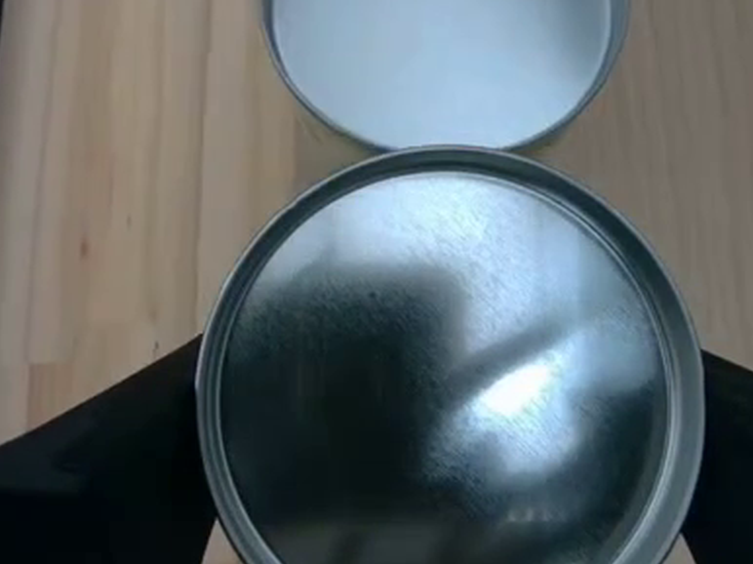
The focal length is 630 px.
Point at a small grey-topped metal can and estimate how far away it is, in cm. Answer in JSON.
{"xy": [449, 383], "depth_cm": 8.7}
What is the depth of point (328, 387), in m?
0.09
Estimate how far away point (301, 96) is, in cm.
11.4
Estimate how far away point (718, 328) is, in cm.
19.4
